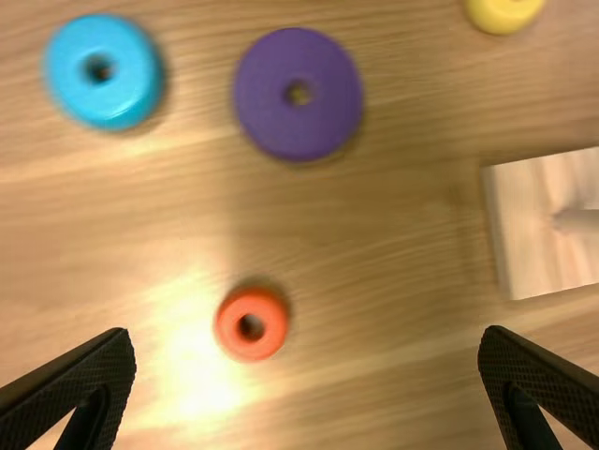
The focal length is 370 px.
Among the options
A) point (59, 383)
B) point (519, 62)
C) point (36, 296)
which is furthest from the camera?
point (519, 62)

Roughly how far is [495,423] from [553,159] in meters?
0.177

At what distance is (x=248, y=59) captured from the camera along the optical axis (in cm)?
20.3

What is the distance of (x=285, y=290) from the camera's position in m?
0.230

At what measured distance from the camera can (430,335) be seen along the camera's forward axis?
9.40 inches

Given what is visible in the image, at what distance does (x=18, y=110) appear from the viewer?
0.213 meters

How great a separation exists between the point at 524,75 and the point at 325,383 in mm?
239

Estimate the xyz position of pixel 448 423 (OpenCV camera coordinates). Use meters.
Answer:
(0.097, 0.133, 0.242)

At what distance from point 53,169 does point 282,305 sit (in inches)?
6.23

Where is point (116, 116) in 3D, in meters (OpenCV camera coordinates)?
(-0.103, -0.059, 0.201)

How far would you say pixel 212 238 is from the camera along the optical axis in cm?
22.5

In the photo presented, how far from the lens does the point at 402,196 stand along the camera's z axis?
234mm

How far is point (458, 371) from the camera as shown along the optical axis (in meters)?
0.241

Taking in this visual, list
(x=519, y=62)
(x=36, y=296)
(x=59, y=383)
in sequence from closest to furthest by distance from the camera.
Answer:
(x=59, y=383) → (x=36, y=296) → (x=519, y=62)

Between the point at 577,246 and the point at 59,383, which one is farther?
the point at 577,246

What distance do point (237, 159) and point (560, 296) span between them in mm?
233

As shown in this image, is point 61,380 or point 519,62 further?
point 519,62

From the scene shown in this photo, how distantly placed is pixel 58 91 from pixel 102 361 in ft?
0.605

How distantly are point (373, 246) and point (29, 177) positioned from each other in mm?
212

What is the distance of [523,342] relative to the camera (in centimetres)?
7.3

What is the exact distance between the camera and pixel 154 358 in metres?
0.225

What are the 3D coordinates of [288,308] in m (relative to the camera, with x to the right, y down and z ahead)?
(-0.009, 0.054, 0.231)

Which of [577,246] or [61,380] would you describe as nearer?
[61,380]
